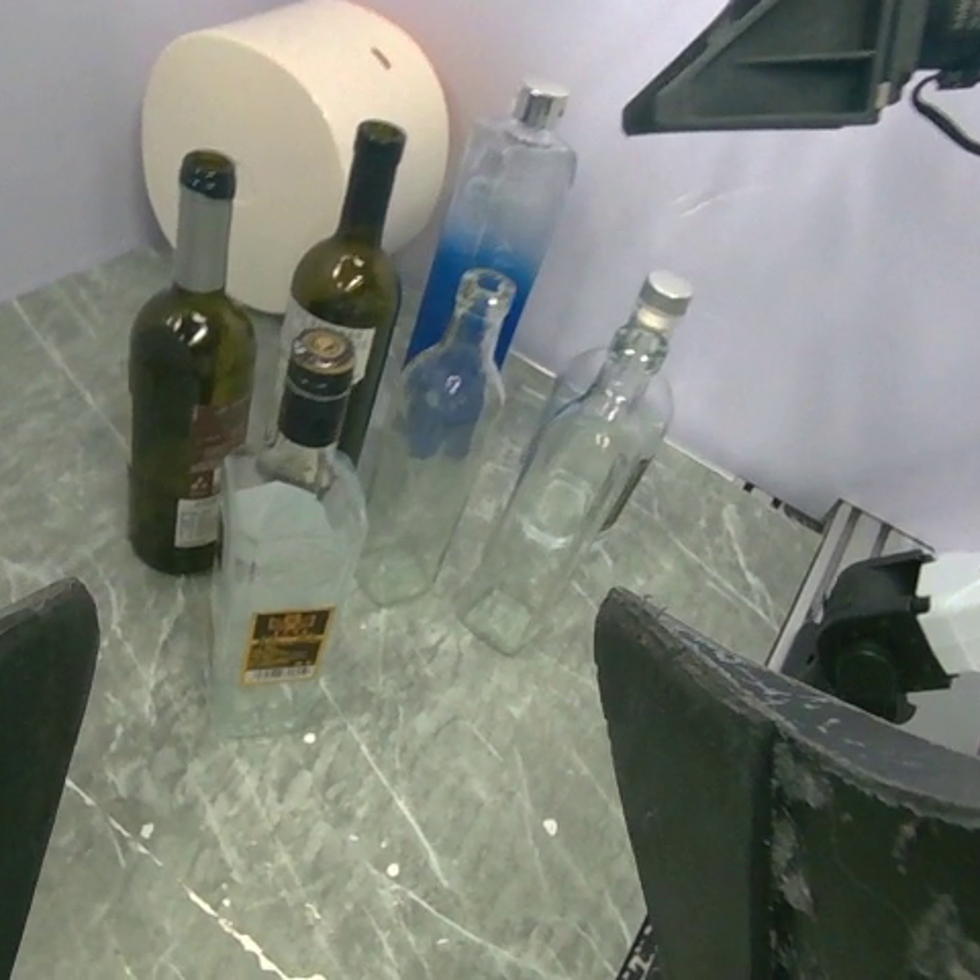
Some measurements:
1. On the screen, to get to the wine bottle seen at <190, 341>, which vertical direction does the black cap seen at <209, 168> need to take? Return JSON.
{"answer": "down"}
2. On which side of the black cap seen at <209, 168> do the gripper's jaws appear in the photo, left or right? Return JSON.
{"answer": "right"}
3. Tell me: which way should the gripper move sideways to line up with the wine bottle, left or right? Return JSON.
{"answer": "left"}
